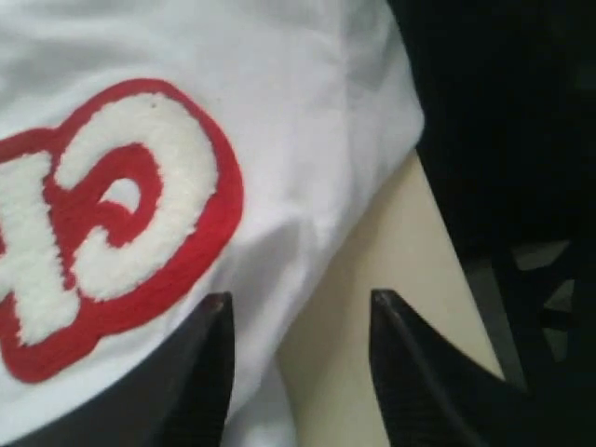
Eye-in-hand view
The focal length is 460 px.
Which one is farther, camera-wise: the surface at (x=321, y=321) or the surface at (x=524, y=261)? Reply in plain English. My answer is the surface at (x=524, y=261).
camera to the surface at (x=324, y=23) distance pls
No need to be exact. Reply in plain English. It's 21 cm away.
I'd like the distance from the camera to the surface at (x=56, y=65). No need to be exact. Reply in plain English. Close to 18 cm.
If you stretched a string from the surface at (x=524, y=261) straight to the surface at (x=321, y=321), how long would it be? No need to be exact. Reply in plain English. I get 23 cm.
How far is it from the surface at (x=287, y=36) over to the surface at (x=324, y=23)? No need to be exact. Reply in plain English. The distance is about 2 cm.
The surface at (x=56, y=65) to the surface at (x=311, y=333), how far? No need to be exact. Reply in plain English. Roughly 15 cm.
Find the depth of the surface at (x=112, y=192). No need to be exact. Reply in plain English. The depth is 17 cm.
